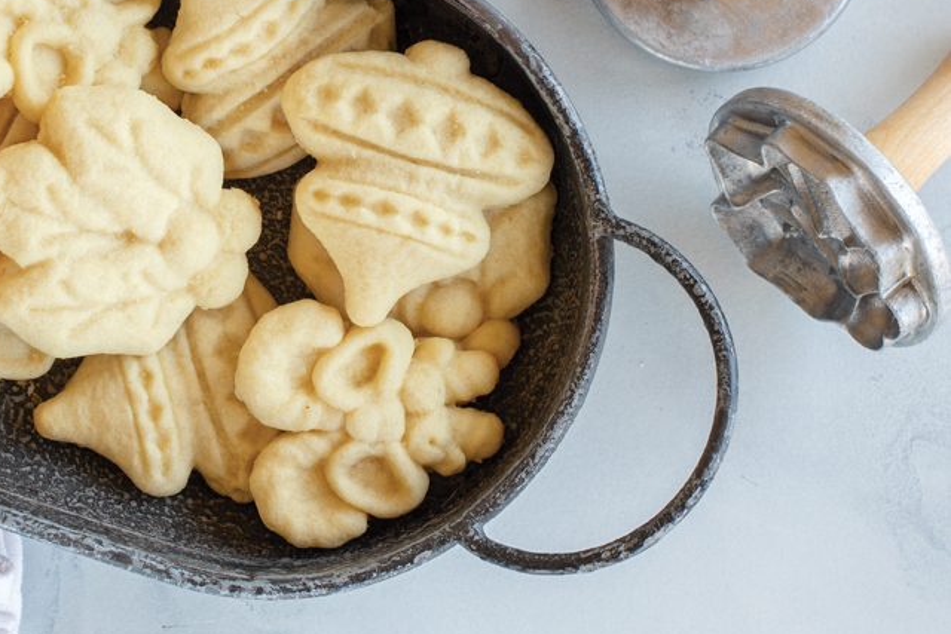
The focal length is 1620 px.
Q1. Planning a pinch grasp on the bell shaped cookie @ (407, 165): how wide is it in m? Answer in a sentence.
A1. That'd be about 0.071 m.

Q2. What is the distance between the camera and the baking pan handle @ (708, 453) in m? Tell me briefly.
A2. 0.384 m.

Q3. Let me check the distance from the baking pan handle @ (708, 453) to the bell shaped cookie @ (407, 165). Use m. Tell me briefly.
A3. Just about 0.099 m.

Q4. Checking: how far is the bell shaped cookie @ (407, 165) from my camera right now in m? Tell me briefly.
A4. Estimated at 0.398 m.

